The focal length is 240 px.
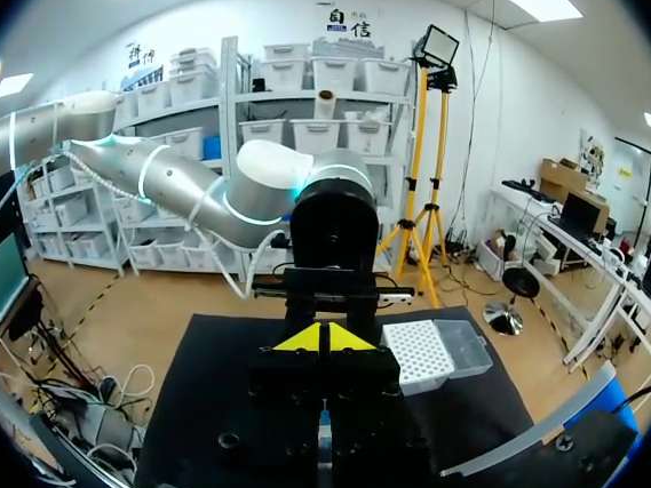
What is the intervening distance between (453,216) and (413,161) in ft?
3.85

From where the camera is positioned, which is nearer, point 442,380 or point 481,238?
point 442,380

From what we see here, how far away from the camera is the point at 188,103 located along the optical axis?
3.931ft

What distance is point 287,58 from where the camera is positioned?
1192mm

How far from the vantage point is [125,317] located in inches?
52.58

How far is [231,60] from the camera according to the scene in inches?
42.76

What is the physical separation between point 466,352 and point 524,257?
2.30 m

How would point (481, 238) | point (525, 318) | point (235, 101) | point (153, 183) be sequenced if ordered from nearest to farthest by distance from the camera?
1. point (153, 183)
2. point (235, 101)
3. point (525, 318)
4. point (481, 238)

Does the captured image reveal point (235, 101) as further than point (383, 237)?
No

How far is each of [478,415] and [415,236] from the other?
1.35 meters

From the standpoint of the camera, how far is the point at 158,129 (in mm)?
1601

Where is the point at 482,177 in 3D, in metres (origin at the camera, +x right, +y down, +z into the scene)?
(1.625, -0.680, 2.054)

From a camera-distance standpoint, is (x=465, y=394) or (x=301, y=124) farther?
(x=301, y=124)

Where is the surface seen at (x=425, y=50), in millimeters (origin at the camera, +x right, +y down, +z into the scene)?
(546, -1055, 920)

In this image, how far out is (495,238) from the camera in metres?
1.80

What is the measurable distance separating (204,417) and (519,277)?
1.84 metres

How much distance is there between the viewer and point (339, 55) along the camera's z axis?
1511 millimetres

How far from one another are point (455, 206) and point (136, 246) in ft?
9.89

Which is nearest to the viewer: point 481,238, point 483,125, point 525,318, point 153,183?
point 153,183

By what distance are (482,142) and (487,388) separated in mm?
2377

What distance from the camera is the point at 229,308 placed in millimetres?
1571

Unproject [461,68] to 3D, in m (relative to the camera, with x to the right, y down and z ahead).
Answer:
(1.264, -1.625, 1.520)

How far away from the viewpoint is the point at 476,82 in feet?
5.21
